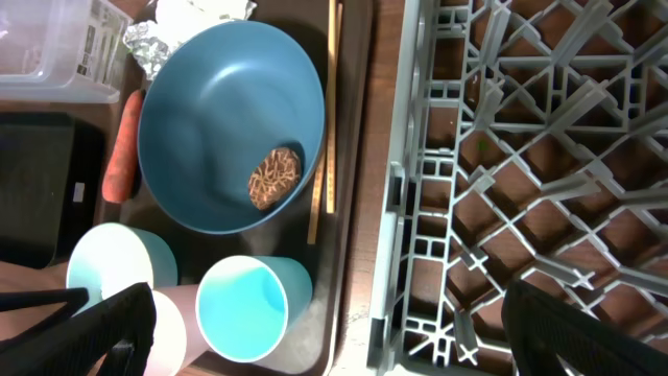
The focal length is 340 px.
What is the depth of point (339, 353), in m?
0.307
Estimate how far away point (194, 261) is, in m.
0.364
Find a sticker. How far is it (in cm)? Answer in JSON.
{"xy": [79, 186], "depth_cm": 39.9}
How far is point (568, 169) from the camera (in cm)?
26.2
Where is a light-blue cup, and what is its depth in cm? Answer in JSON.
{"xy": [256, 288], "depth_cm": 31.8}
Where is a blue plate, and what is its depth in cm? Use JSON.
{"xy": [235, 103], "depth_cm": 36.4}
